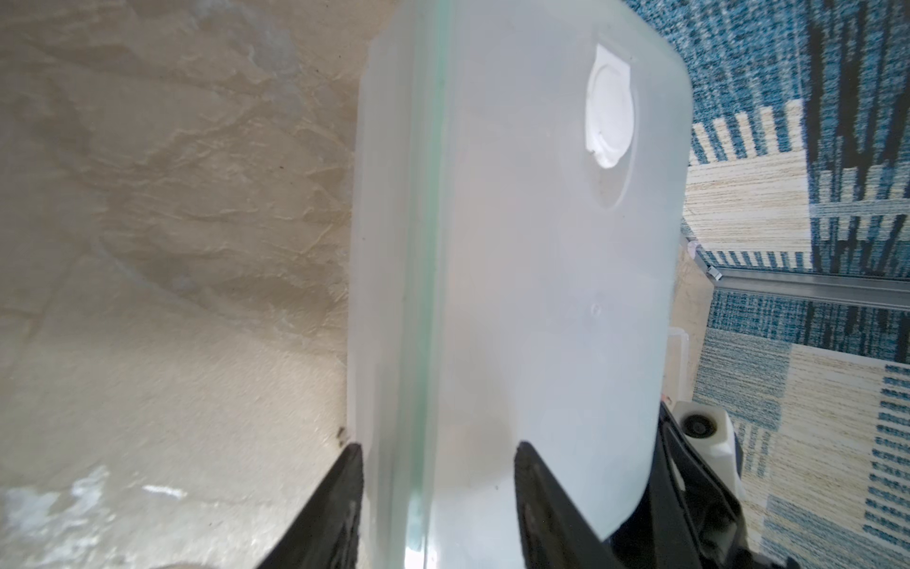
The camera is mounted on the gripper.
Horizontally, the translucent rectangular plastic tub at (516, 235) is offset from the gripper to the right.
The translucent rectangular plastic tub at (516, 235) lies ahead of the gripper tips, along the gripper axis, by 29 mm.
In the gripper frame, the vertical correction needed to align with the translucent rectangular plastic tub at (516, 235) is 55 mm up.
